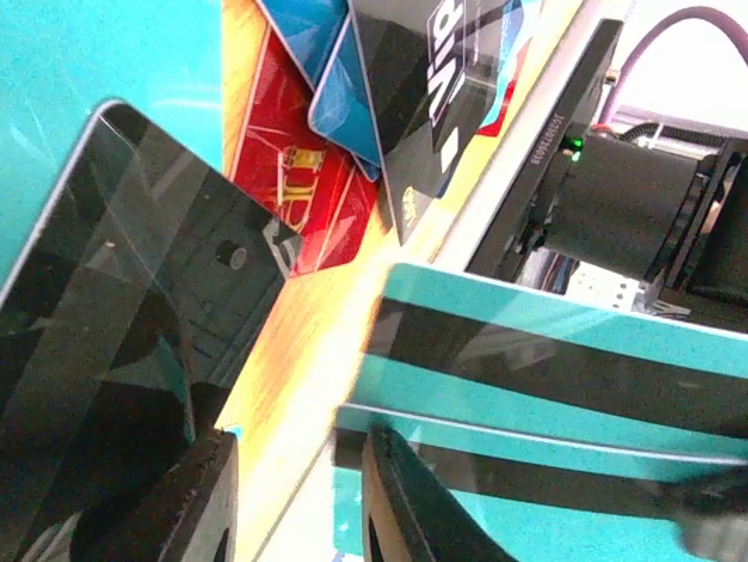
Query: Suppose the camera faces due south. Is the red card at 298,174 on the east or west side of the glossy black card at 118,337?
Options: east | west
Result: west
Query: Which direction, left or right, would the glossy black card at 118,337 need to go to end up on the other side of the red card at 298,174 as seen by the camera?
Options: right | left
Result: right
